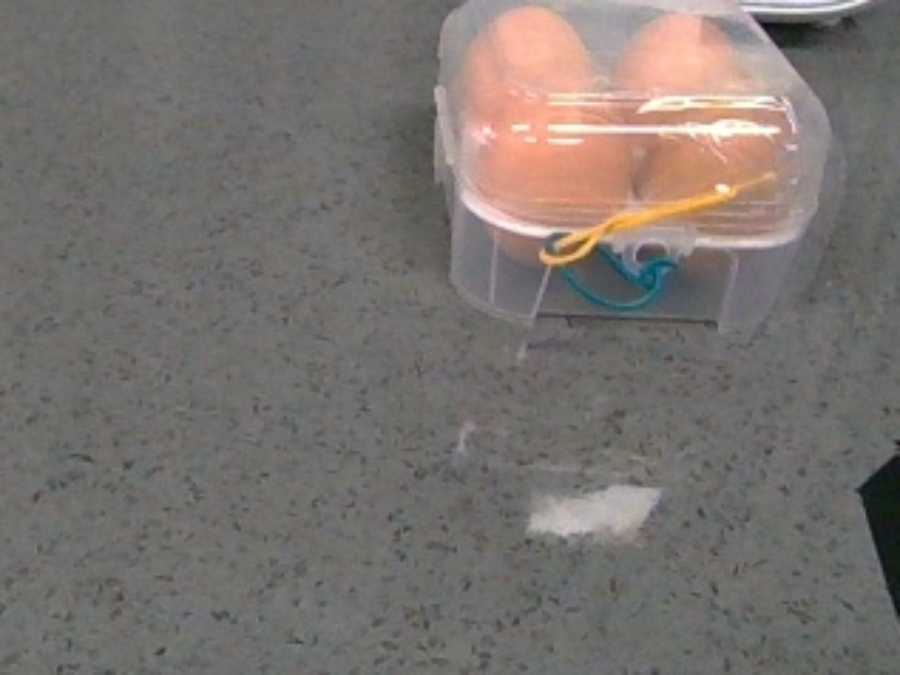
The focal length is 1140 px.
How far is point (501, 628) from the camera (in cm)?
23.1
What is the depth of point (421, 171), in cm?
39.0
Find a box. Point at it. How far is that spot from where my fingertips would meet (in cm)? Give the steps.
Where the fingertips would meet: pixel (407, 468), depth ≈ 10.2 cm
Box: pixel (634, 143), depth ≈ 29.6 cm
Forward = object depth − fingertip depth = 29.6 − 10.2 = 19.4 cm
Right of the fingertips ≈ 7.6 cm
Down from the fingertips ≈ -4.4 cm
Straight-line distance = √(forward² + right² + down²) = √(19.4² + 7.6² + (-4.4)²) = 21.3 cm
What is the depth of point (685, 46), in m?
0.335
